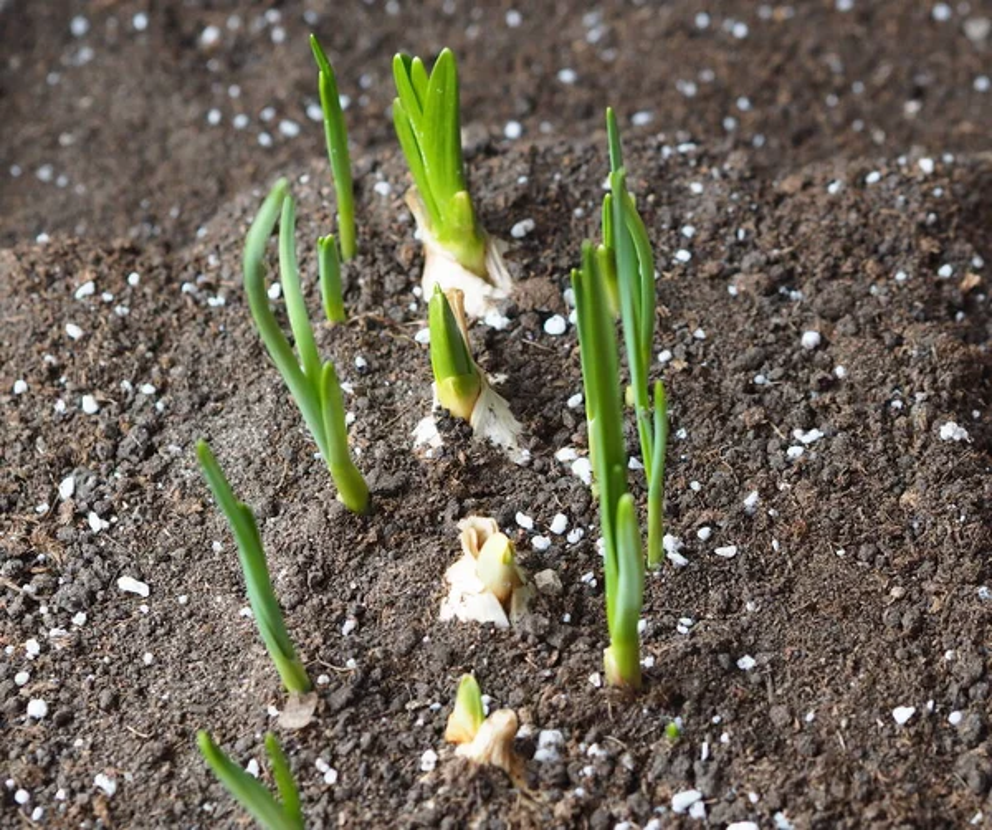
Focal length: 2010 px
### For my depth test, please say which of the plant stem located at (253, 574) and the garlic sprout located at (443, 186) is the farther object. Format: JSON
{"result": "garlic sprout"}

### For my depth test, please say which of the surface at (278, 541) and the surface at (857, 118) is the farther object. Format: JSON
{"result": "surface at (857, 118)"}

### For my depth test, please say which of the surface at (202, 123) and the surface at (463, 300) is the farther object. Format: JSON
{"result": "surface at (202, 123)"}

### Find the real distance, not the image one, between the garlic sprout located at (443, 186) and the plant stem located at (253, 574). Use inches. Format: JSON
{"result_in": 6.7}

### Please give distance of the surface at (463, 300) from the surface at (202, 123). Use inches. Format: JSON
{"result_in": 10.1}

